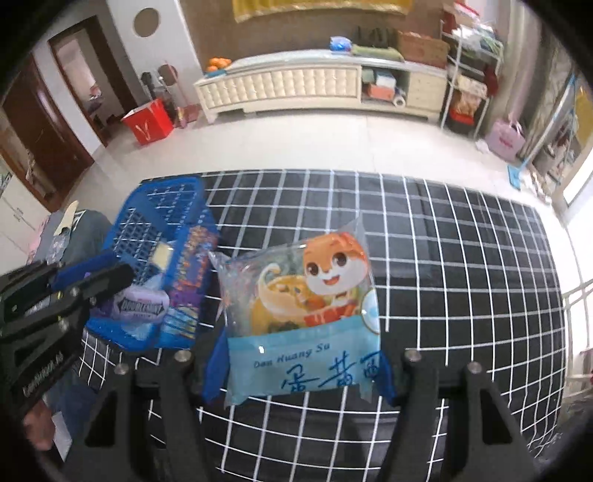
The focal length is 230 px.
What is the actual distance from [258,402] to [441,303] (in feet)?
0.943

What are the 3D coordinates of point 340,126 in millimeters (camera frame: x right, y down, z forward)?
(257, -749, 1205)

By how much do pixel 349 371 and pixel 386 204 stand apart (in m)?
0.345

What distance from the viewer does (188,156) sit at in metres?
1.272

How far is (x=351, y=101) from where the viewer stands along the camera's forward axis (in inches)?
47.31

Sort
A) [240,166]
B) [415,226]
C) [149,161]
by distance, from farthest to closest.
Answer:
[149,161], [240,166], [415,226]

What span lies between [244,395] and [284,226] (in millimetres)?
305

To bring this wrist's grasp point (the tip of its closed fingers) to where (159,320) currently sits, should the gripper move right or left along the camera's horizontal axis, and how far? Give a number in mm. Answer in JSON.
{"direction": "left", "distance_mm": 157}

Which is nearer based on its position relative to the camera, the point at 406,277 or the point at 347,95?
the point at 406,277

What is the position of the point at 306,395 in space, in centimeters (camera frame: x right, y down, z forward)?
(1.1, 18.1, 24.4)

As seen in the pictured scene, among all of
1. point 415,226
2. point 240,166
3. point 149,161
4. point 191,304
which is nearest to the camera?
point 191,304

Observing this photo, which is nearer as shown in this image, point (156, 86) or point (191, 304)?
point (191, 304)

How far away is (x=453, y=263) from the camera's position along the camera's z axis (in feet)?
0.985

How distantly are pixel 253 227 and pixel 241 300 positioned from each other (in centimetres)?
29.5

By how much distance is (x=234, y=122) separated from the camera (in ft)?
4.566

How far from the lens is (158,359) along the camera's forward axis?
280 millimetres

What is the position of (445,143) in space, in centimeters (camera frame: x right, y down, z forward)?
(92.1, -67.2, 107.1)

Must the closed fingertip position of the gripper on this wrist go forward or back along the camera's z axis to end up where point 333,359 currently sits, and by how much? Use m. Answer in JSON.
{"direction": "back", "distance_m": 0.052}

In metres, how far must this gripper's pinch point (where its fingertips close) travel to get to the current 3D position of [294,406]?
0.192

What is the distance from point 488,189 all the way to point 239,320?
1.391m

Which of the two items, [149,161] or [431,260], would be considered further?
[149,161]

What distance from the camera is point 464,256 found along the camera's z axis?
0.302 meters

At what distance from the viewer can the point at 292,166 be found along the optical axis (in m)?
1.080

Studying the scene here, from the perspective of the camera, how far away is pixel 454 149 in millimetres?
1042

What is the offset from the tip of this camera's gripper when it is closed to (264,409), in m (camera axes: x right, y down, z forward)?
(-0.044, 0.167, 0.110)

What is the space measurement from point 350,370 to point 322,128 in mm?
1391

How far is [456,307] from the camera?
26.8cm
